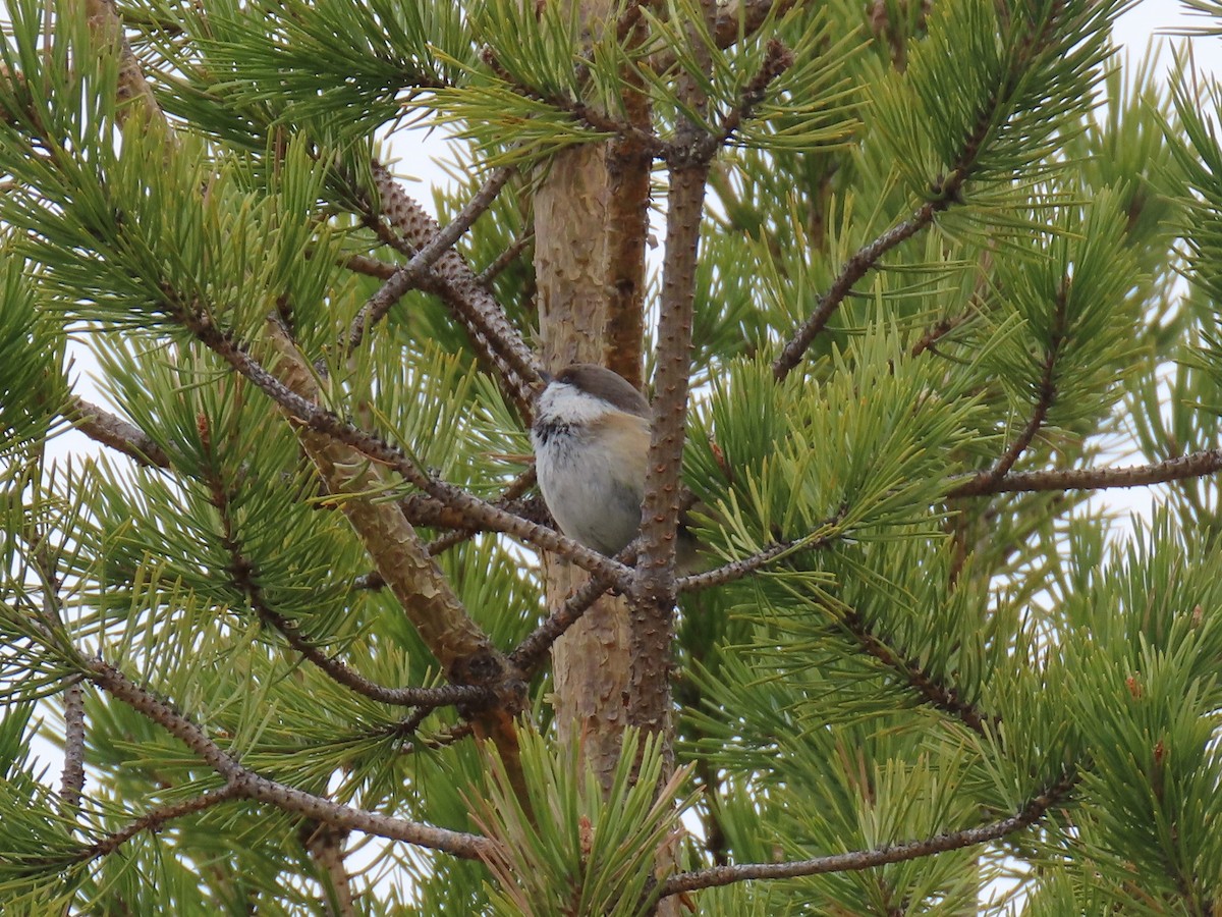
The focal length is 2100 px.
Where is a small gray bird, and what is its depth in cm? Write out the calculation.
Pixel: (597, 459)
Endpoints: (564, 371), (679, 571)
Size in pixels = sqrt((679 - 564)^2 + (571 - 371)^2) = 231 px
Real size ≈ 9.4 cm
Depth = focal length * real size / size in pixels = 2100 * 9.4 / 231 = 85.5 cm
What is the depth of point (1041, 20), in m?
0.58
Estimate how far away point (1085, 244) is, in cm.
67.7
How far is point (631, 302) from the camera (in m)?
0.81
